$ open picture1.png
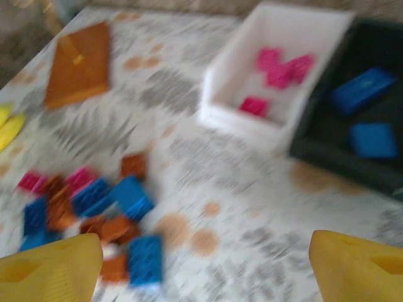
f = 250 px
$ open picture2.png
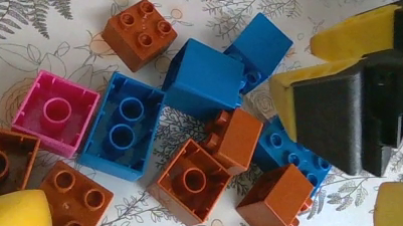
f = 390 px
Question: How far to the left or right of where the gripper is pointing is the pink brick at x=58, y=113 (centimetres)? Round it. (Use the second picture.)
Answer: 8 centimeters left

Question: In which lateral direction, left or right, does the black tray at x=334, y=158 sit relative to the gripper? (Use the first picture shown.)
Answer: right

